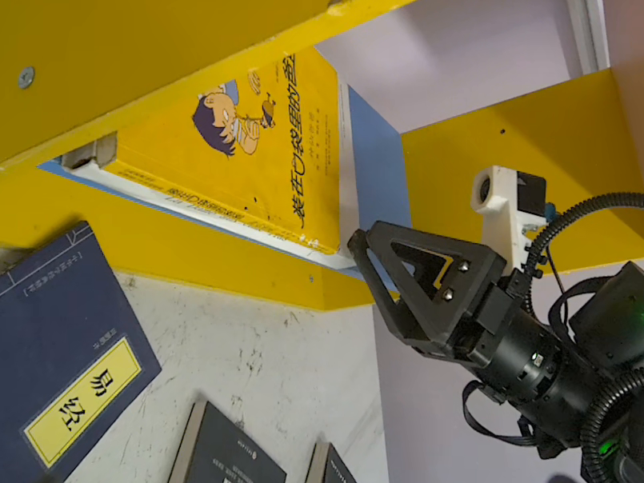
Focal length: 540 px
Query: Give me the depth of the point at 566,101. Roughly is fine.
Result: 61 cm
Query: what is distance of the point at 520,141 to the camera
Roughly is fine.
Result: 63 cm
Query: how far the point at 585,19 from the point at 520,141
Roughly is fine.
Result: 15 cm
